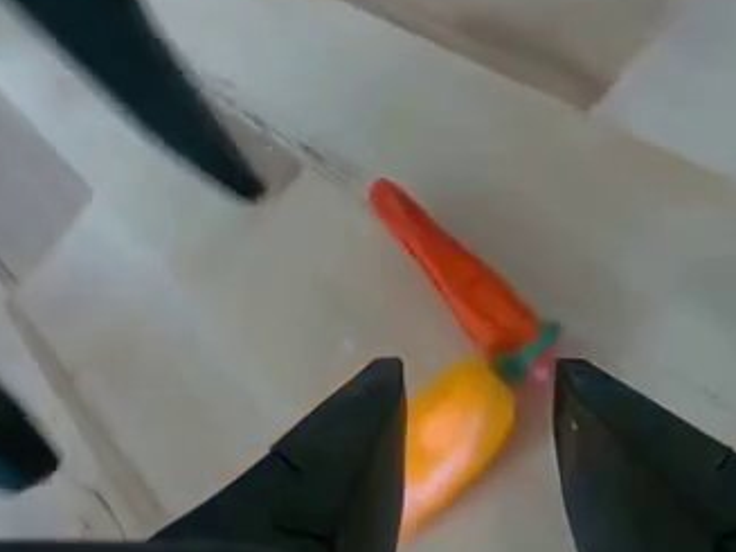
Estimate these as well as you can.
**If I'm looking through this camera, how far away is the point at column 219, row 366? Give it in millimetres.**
172 mm

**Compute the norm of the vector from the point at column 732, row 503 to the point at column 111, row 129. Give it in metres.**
0.216 m

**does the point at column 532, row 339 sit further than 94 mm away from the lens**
yes

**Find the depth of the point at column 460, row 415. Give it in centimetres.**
12.2 cm

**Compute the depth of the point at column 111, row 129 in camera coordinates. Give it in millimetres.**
234 mm

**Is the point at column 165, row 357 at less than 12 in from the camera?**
yes

